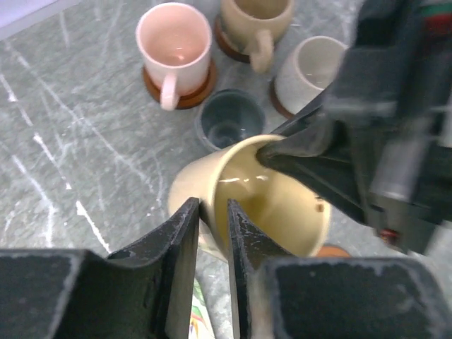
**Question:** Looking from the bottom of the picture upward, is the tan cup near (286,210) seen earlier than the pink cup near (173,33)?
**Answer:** yes

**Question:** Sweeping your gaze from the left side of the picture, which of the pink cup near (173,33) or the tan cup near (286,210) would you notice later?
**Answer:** the tan cup

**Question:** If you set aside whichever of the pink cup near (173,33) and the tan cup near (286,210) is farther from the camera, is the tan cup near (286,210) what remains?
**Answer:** yes

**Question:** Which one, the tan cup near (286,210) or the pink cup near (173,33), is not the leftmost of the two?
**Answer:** the tan cup

